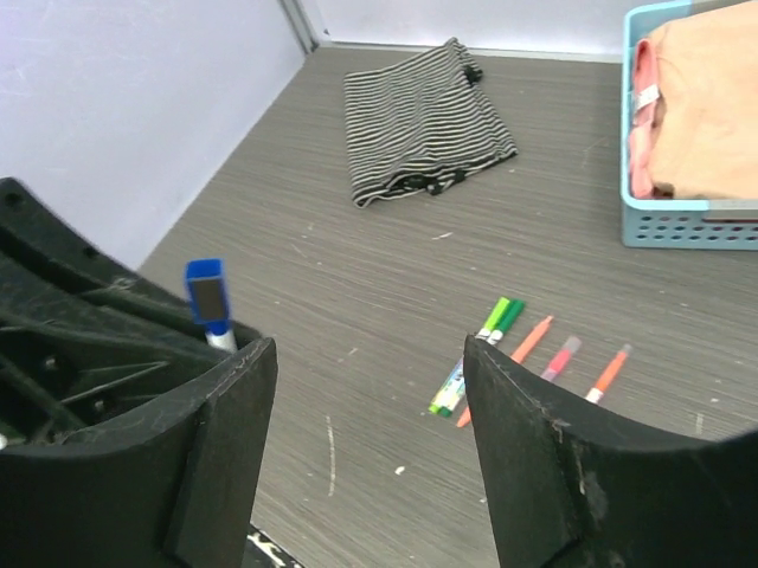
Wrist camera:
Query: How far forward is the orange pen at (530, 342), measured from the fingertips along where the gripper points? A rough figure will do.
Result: 17 centimeters
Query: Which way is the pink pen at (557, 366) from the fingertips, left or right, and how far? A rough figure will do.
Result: 17 centimeters to the right
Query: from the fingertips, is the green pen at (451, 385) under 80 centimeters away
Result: yes
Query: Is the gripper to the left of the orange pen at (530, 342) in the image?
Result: yes
